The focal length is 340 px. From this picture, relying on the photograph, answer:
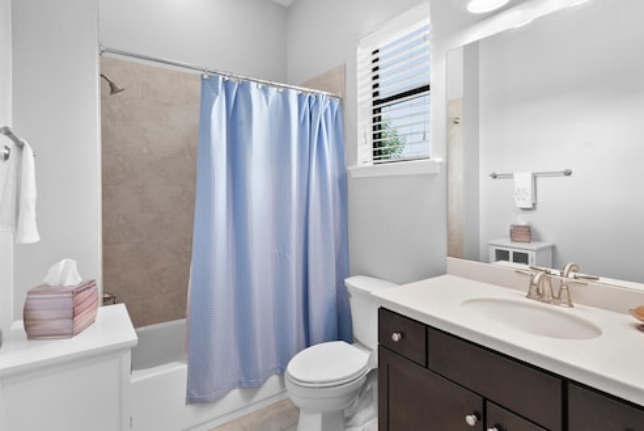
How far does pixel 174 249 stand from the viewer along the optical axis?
2.46 metres

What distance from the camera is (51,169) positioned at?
1.43 meters

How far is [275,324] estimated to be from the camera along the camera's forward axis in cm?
208

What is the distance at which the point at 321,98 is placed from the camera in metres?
2.19

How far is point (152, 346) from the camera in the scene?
7.78ft

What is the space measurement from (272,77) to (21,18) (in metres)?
1.70

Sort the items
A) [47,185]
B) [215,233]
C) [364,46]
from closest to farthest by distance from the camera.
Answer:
[47,185]
[215,233]
[364,46]

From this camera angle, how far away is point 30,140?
1.40m

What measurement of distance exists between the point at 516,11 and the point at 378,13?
0.85m

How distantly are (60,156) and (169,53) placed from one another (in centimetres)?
124

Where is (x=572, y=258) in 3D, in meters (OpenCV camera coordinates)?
(0.92, 0.15, 1.26)

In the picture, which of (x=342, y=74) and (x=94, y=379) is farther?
(x=342, y=74)

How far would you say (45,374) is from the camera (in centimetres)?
102

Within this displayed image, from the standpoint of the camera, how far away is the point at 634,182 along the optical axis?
1094 millimetres

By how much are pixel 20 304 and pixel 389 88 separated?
2156 mm

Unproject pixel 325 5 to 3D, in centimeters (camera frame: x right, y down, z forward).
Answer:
(2, -153, 236)

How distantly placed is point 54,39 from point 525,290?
2.27 m

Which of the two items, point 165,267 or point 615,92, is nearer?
point 615,92

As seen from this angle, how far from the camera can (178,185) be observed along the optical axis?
2457 mm

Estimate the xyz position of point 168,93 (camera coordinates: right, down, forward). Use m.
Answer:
(-1.12, -0.88, 2.35)

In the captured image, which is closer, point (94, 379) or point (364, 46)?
point (94, 379)

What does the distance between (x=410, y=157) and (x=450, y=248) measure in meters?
0.57

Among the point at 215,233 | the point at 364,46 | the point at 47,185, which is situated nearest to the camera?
the point at 47,185
